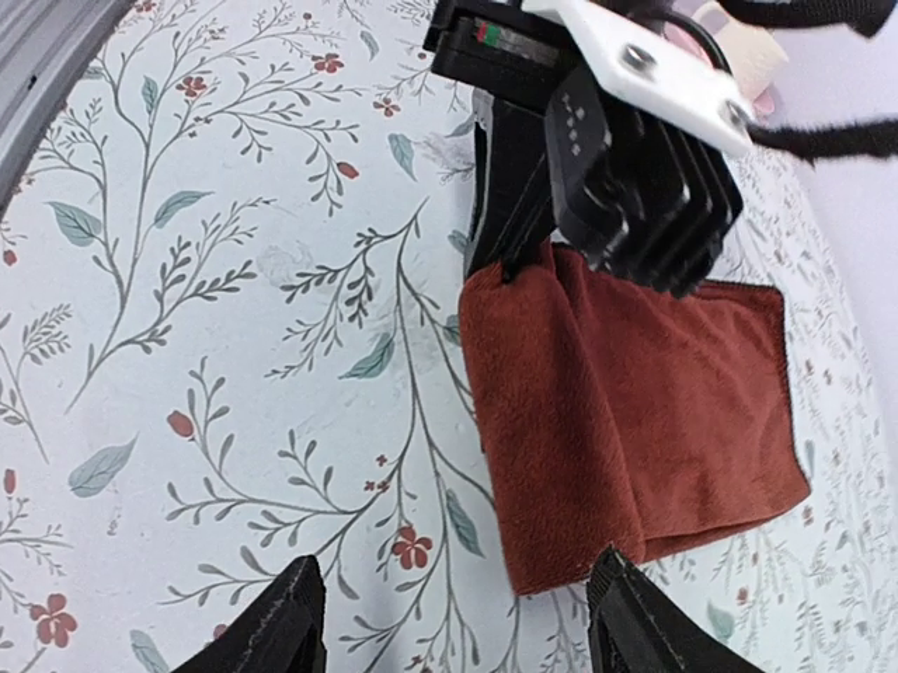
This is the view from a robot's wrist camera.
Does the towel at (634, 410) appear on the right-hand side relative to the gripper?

Yes.

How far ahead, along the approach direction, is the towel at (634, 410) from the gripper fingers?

10.7 cm.

